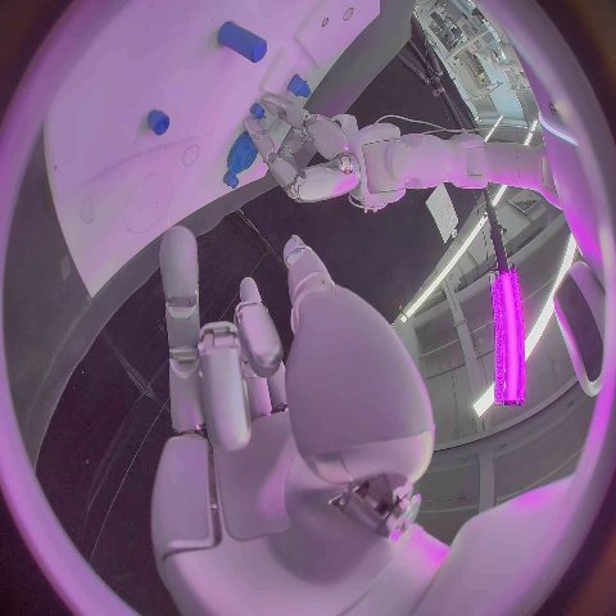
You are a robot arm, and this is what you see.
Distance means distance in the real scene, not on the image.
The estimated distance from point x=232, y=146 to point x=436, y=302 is 3389 mm.
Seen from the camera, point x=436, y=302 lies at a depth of 2510 mm.
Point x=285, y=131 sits 290 mm from the camera.
